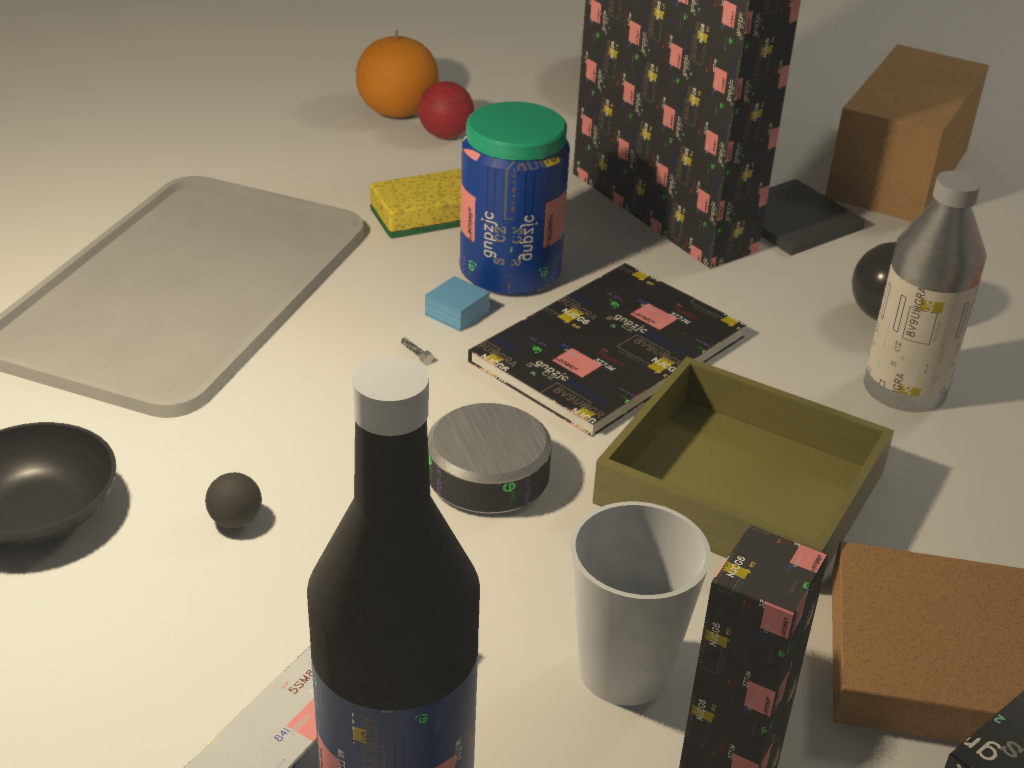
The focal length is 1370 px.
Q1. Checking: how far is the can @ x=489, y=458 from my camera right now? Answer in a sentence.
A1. Looking through the camera, the can @ x=489, y=458 is about 91.4 centimeters away.

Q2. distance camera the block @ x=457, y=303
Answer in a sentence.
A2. The camera is separated from the block @ x=457, y=303 by 109.1 centimeters.

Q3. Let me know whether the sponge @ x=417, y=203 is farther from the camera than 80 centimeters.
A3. yep

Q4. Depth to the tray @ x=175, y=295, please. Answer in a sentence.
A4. The estimated depth of the tray @ x=175, y=295 from the camera is 111.4 centimeters.

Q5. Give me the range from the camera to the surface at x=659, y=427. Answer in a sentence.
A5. The distance between the camera and the surface at x=659, y=427 comes out to 99.3 centimeters.

